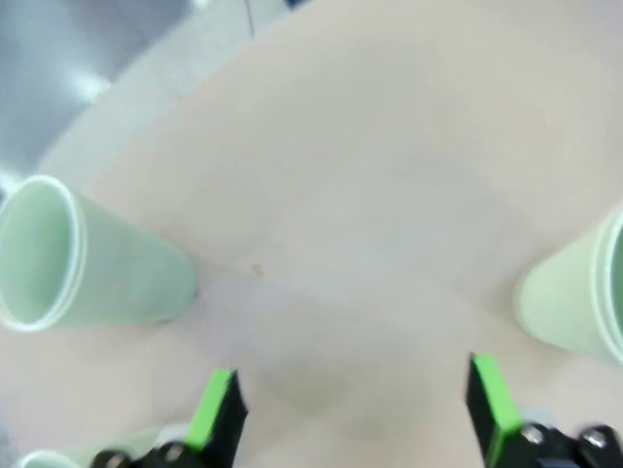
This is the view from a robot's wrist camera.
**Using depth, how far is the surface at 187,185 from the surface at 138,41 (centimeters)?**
160.2 cm

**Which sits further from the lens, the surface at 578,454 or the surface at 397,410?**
the surface at 397,410

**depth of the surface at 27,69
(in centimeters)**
173.7 cm

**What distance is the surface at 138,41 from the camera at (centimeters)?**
158.0 cm

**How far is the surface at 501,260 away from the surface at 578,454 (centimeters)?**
24.7 cm

